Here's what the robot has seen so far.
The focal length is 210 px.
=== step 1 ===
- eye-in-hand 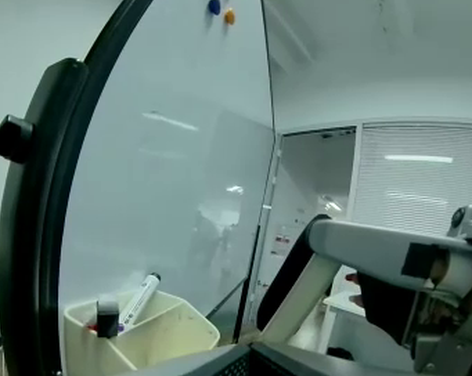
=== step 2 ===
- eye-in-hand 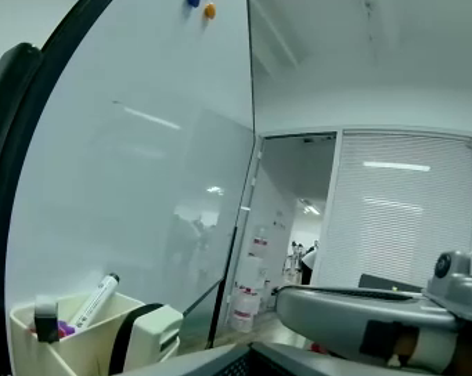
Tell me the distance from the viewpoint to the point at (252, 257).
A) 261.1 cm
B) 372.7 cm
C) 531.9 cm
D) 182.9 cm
A
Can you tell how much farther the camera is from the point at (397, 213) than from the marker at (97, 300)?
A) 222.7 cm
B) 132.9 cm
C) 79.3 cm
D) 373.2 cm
B
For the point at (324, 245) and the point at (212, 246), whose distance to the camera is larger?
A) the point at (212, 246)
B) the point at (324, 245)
B
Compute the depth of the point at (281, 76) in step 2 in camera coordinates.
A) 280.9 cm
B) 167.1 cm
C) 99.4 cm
A
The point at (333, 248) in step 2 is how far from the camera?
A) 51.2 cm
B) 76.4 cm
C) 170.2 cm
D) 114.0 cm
C
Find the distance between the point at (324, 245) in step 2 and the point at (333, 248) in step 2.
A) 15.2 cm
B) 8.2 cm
B
